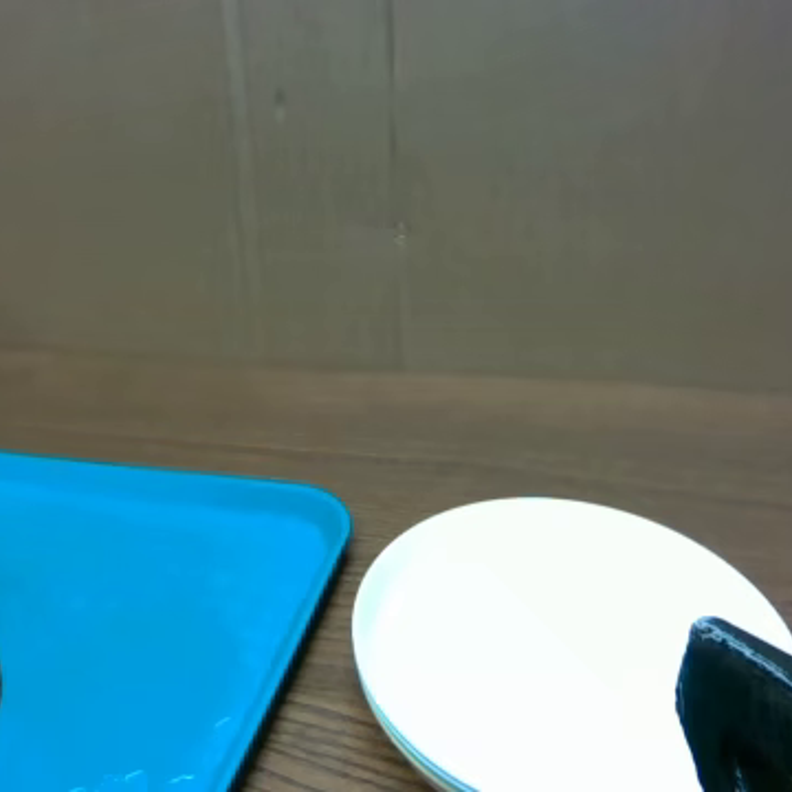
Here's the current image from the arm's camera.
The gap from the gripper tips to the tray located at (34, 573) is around 37.5 cm.
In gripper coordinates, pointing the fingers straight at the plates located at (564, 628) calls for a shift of 10.8 cm right and 17.0 cm down.
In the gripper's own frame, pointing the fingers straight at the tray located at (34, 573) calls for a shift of 17.9 cm left and 19.9 cm down.
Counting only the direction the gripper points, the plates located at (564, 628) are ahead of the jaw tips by 19.0 cm.
